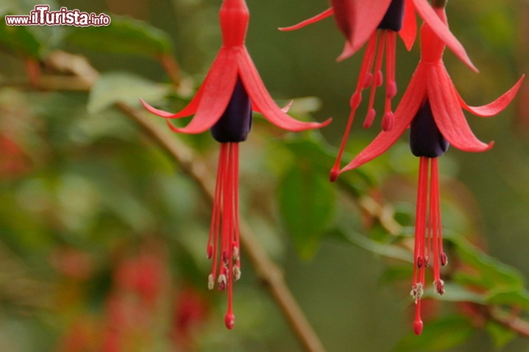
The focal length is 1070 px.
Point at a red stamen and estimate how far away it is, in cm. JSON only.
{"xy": [225, 226], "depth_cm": 17.8}
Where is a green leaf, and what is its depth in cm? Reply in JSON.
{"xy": [123, 37], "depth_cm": 22.5}
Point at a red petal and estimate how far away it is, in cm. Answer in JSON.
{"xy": [400, 121], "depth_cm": 16.6}
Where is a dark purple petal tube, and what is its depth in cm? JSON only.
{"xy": [235, 117], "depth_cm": 16.8}
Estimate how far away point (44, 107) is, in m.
0.258
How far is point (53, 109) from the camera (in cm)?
25.8
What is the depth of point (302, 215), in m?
0.231
